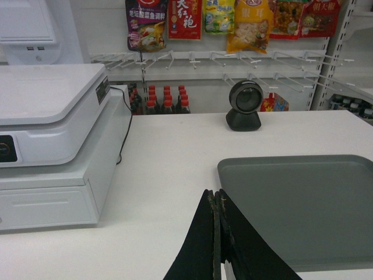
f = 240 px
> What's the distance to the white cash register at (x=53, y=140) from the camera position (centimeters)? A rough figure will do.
about 30 centimeters
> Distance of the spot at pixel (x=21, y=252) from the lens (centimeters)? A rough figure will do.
about 34 centimeters
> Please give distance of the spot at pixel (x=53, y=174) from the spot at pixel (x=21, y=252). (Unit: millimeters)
about 130 millimeters
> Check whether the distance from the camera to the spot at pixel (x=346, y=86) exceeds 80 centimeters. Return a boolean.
true
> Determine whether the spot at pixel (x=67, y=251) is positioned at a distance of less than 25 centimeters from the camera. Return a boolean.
false
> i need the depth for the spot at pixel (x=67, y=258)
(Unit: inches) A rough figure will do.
about 13 inches
